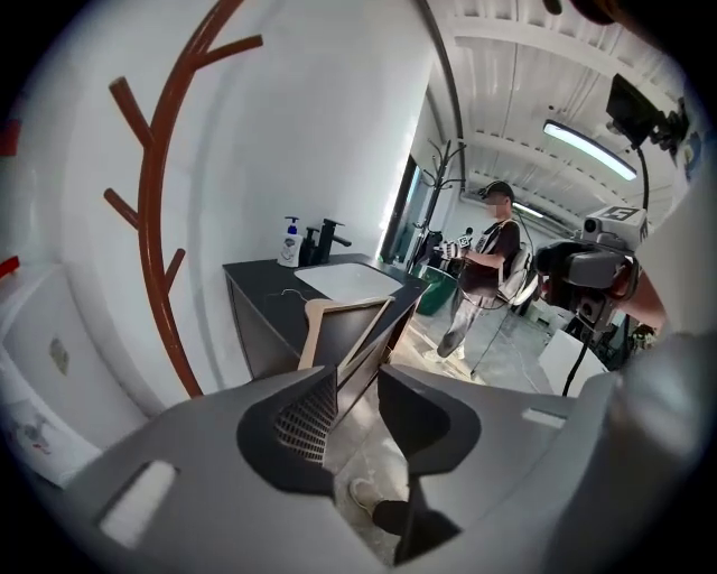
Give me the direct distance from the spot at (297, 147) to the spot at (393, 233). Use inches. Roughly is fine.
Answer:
65 in.
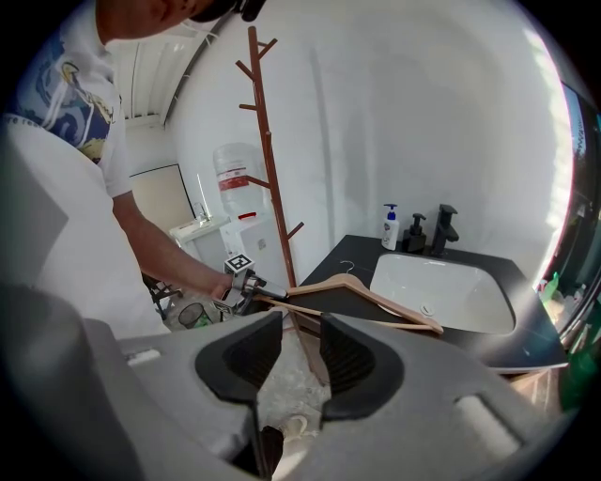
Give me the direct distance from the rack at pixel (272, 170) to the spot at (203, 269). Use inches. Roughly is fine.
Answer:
15 in.
